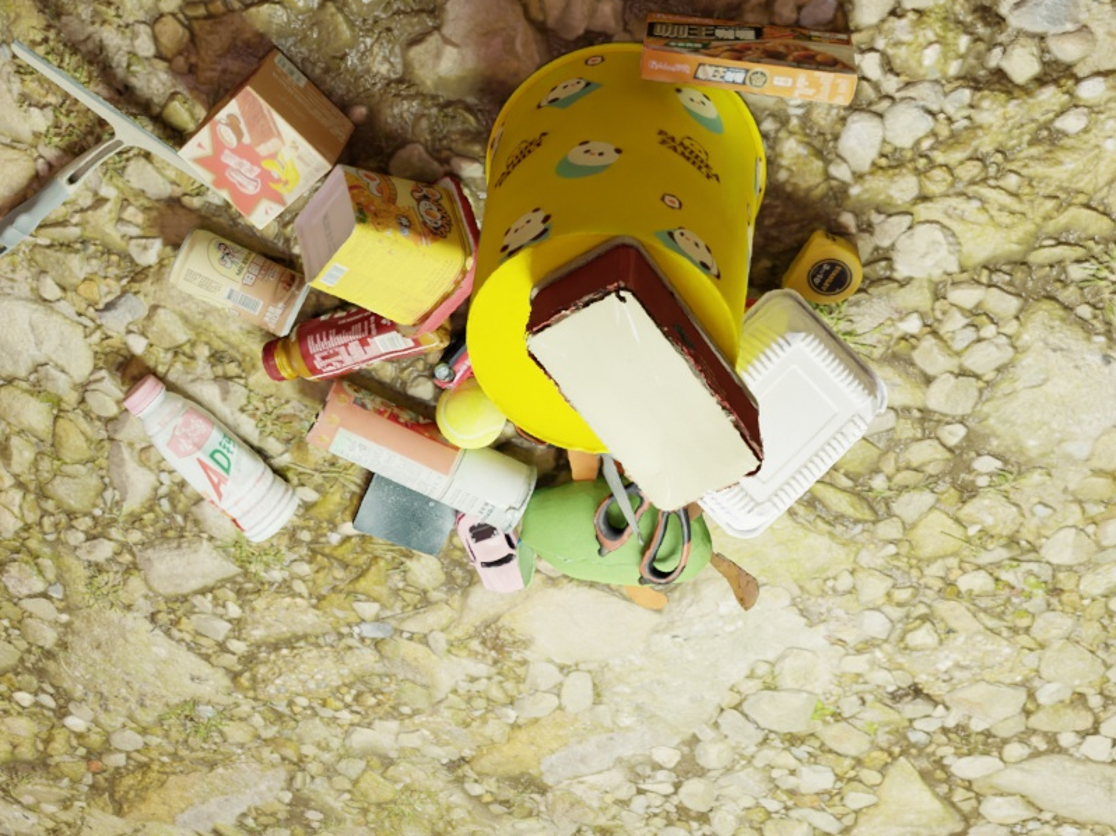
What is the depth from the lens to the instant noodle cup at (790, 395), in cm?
99.6
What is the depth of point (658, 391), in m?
0.774
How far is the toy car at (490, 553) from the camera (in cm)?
129.7
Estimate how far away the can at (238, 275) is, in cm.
114.6
